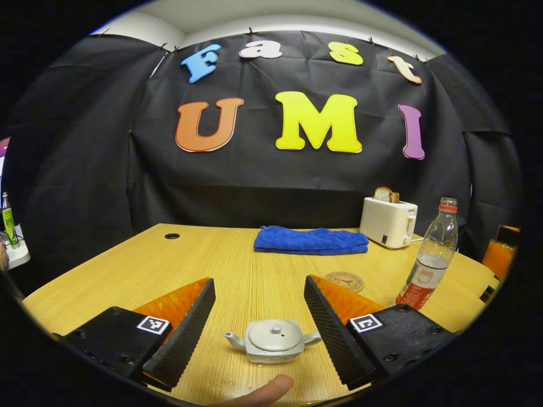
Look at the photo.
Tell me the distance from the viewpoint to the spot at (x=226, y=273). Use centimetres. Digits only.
35.7
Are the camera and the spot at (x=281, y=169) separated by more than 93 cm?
No.
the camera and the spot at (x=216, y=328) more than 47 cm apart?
No.
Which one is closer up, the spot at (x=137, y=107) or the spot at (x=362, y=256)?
spot at (x=362, y=256)
